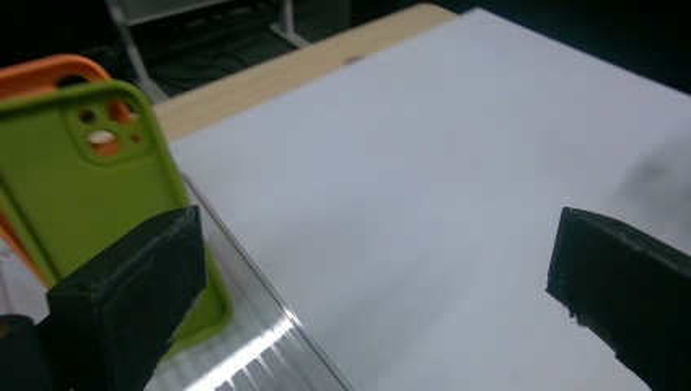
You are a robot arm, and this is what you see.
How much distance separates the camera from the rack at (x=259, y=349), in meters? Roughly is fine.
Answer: It's 0.22 meters away.
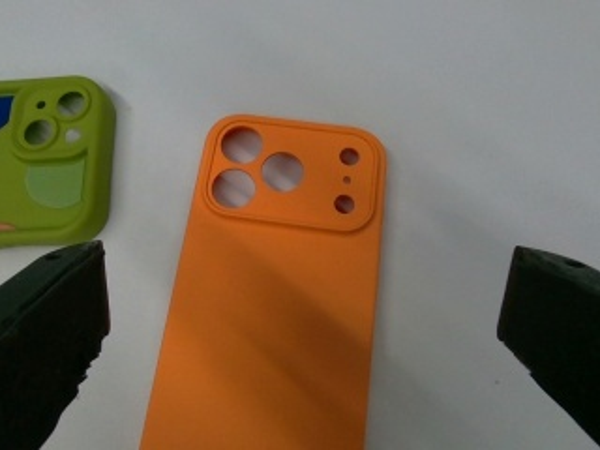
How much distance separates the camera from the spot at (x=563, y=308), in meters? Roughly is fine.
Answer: It's 0.08 meters away.
